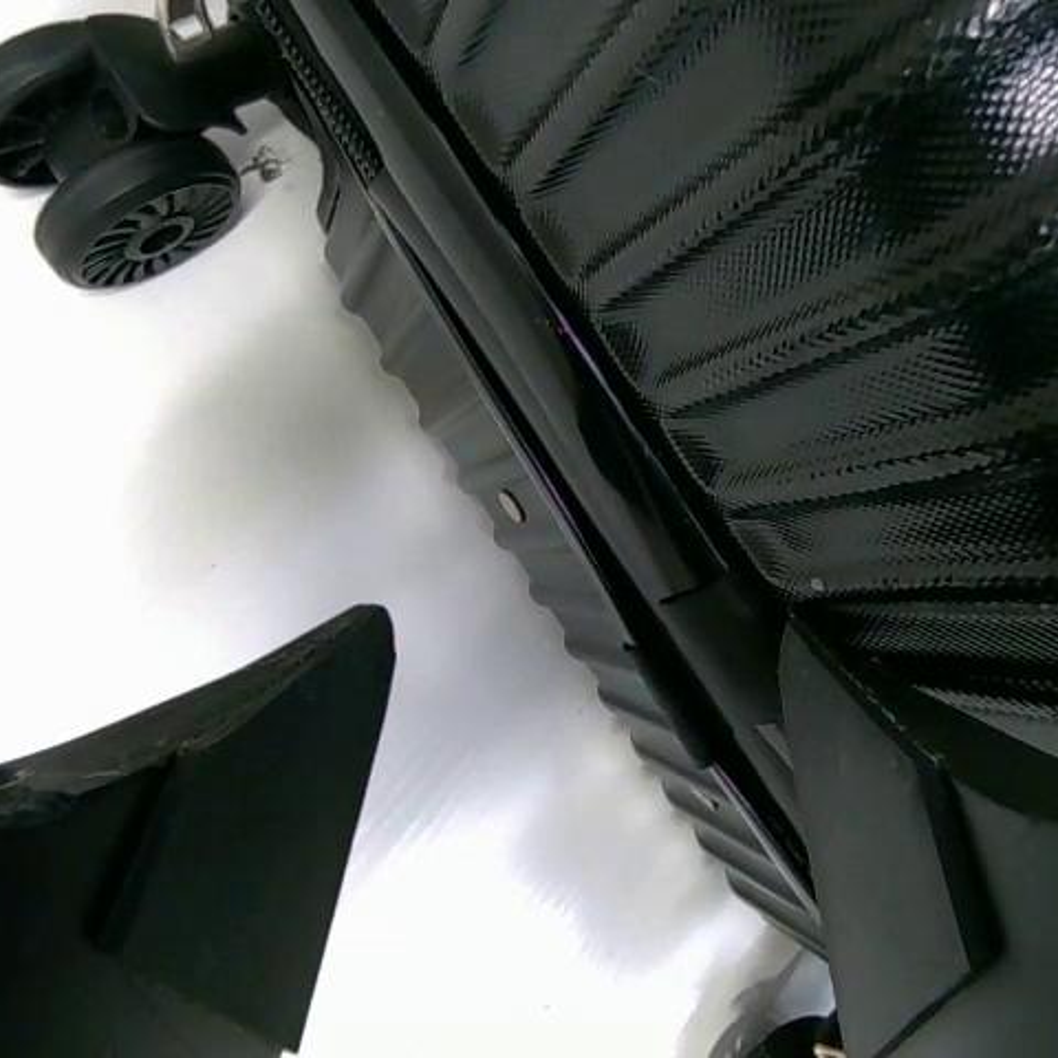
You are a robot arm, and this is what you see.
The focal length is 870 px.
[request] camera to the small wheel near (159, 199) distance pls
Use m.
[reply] 0.210 m
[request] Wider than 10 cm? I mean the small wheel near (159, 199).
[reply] no
